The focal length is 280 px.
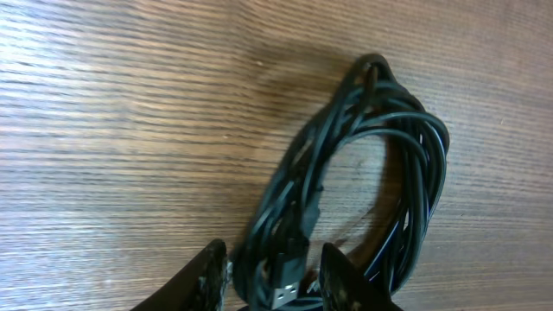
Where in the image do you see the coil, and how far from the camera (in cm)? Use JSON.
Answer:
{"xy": [406, 164], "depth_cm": 13.6}

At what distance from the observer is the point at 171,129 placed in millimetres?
110

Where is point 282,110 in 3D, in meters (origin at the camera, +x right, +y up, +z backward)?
(0.002, 0.020, -0.120)

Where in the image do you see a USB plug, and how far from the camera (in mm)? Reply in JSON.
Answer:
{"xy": [285, 292], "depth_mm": 111}

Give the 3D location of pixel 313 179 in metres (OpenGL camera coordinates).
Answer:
(0.014, -0.009, -0.112)

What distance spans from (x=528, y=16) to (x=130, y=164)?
0.670 ft

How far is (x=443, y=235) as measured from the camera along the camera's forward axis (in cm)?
16.3

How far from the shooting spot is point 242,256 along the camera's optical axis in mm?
121

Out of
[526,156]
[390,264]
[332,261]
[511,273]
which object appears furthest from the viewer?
[511,273]

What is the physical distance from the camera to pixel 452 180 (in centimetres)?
15.5

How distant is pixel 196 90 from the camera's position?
0.109m

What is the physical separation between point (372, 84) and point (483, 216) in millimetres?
121

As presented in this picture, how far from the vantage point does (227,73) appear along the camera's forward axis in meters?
0.111

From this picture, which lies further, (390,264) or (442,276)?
(442,276)

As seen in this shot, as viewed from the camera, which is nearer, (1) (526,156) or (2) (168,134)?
(2) (168,134)

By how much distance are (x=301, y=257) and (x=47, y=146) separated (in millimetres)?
101

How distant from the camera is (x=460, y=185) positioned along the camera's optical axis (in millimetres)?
157

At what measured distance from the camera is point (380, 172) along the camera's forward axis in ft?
0.461
